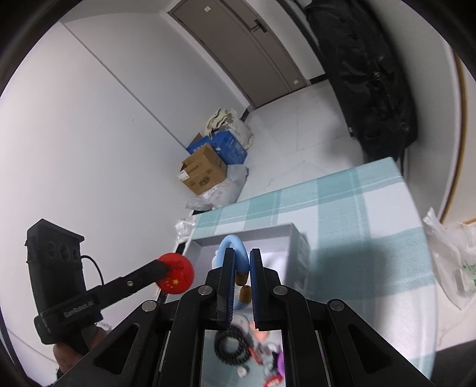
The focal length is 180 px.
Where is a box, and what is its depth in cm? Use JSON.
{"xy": [204, 170], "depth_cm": 113.7}
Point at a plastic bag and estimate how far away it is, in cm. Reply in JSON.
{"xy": [225, 194], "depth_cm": 112.6}
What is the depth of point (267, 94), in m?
2.123
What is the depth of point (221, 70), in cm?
192.3
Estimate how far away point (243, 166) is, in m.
1.289
